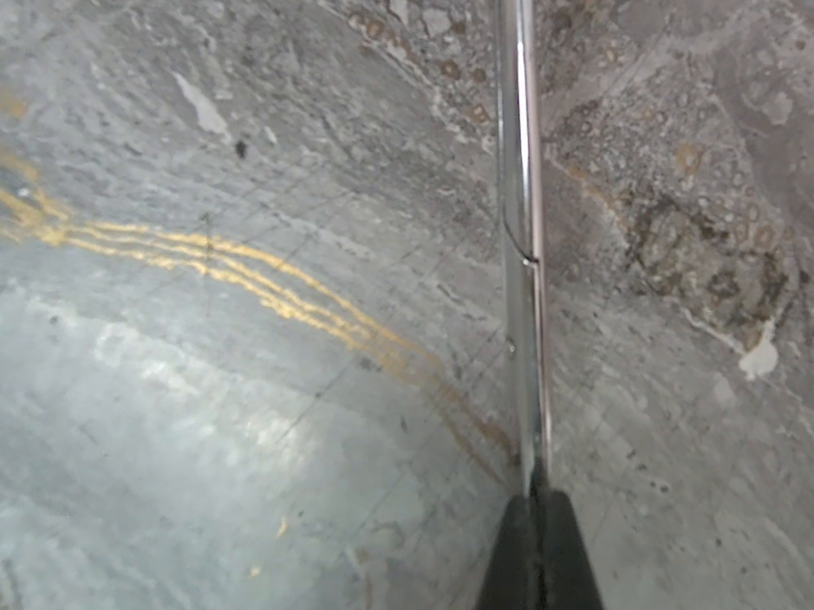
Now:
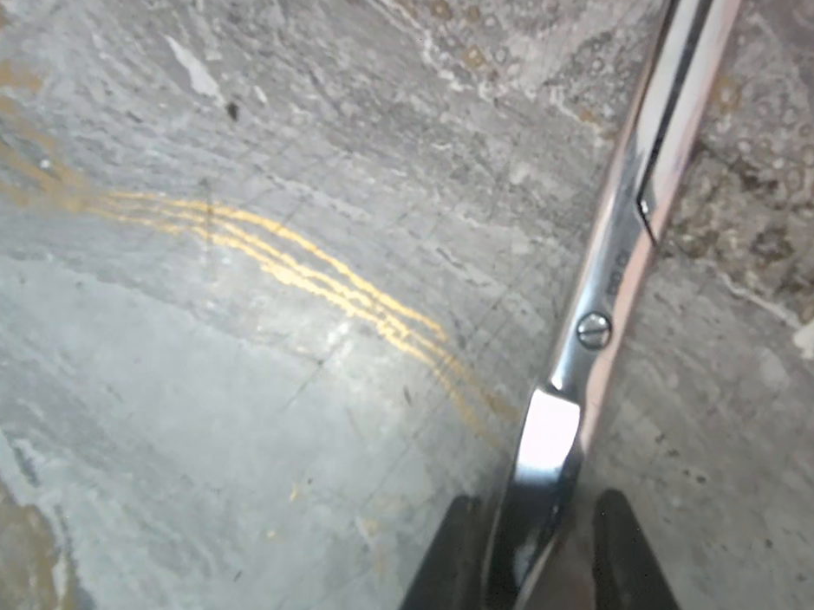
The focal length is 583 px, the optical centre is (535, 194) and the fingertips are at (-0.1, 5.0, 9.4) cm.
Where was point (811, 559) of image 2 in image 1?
[752, 553]
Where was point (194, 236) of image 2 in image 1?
[191, 270]
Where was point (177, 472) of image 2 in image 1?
[154, 514]
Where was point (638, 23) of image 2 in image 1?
[620, 95]
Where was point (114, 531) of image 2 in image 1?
[75, 583]
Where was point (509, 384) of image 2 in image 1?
[500, 410]
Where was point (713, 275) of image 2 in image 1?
[677, 310]
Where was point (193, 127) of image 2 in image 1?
[197, 163]
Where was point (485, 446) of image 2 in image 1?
[476, 470]
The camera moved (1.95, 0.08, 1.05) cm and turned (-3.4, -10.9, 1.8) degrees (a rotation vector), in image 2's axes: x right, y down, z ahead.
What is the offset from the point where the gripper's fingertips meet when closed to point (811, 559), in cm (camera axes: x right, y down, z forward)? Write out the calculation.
In image 1: (752, 553)
Lens distortion: small
Corrected for the turn = (752, 553) rotated by (3.4, 10.9, -1.8) degrees = (891, 529)
Shift in x = 891 − 811 = 80 px
Pixels from centre = 891 − 535 = 356 px
Depth = (focal length × move right − pixels from centre × move ahead) ÷ shift = (583 × 1.95 − 356 × 1.05) ÷ 80 = (1136.85 − 373.8) ÷ 80 = 763.05 ÷ 80 = 9.5 cm
Right of the camera ≈ 4.6 cm
Down from the camera ≈ 5.6 cm
From the fingertips = (right, down, depth) − fingertips = (4.6, 5.6, 9.5) − (-0.1, 5.0, 9.4) = (4.7, 0.6, 0.1) cm
Would closing now pinch that exact spot? maybe
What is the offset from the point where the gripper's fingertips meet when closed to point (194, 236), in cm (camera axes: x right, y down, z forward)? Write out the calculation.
In image 1: (191, 270)
Lens distortion: small
Corrected for the turn = (191, 270) rotated by (3.4, 10.9, -1.8) degrees = (330, 238)
Shift in x = 330 − 194 = 136 px
Pixels from centre = 330 − 535 = -205 px
Depth = (focal length × move right − pixels from centre × move ahead) ÷ shift = (583 × 1.95 − (-205) × 1.05) ÷ 136 = (1136.85 − (-215.25)) ÷ 136 = 1352.1 ÷ 136 = 9.9 cm
Right of the camera = (x − centre x) × depth ÷ focal length = (194 − 535) × 9.9 ÷ 583 = -5.8 cm
Down from the camera = (y − centre y) × depth ÷ focal length = (236 − 194) × 9.9 ÷ 583 = 0.7 cm
From the fingertips = (right, down, depth) − fingertips = (-5.8, 0.7, 9.9) − (-0.1, 5.0, 9.4) = (-5.7, -4.3, 0.5) cm
Would closing now pinch that exact spot? no
